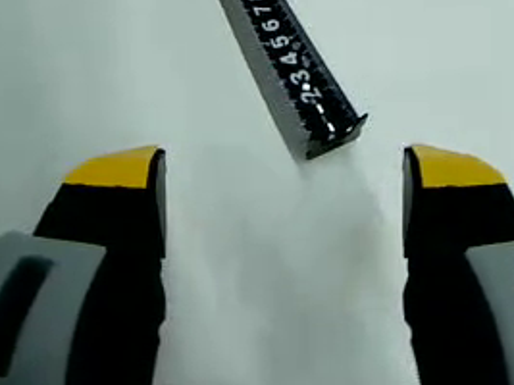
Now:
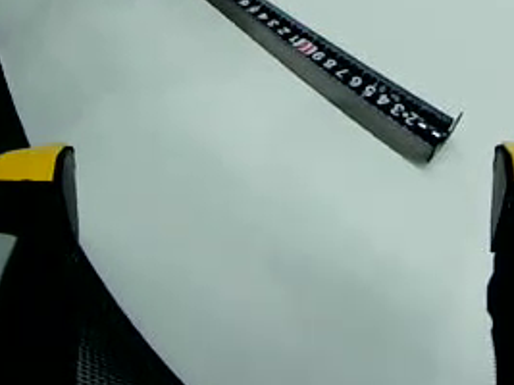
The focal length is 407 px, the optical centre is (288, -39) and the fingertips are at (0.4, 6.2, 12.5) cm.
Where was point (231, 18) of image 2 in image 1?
out of view
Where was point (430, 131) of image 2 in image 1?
[325, 120]
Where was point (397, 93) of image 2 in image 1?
[310, 57]
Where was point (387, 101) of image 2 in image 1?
[294, 62]
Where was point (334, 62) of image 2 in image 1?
out of view
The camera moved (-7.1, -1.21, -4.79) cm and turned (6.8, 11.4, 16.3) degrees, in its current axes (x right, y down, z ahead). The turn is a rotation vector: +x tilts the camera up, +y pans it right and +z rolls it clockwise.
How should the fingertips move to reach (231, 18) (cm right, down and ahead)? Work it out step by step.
Match in image 1: out of view, so can't triangulate
Depth ≈ 28.2 cm
Right of the camera = (x - centre x) · depth / focal length = (231 - 288) · 28.2 / 407 = -3.9 cm
Down from the camera = (y - centre y) · depth / focal length = (18 - (-39)) · 28.2 / 407 = 3.9 cm
Offset = (right, down, depth) - fingertips = (-3.9, 3.9, 28.2) - (0.4, 6.2, 12.5) = (-4.3, -2.3, 15.7) cm
Would closing now pinch that exact spot? no
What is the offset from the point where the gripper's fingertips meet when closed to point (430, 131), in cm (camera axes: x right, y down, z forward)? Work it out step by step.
Match in image 1: (325, 120)
Lens distortion: too large to triangulate
Depth ≈ 19.1 cm
Right of the camera ≈ 7.4 cm
Down from the camera ≈ 8.9 cm
Offset = (right, down, depth) - fingertips = (7.4, 8.9, 19.1) - (0.4, 6.2, 12.5) = (7.0, 2.7, 6.6) cm
Would closing now pinch that exact spot? no
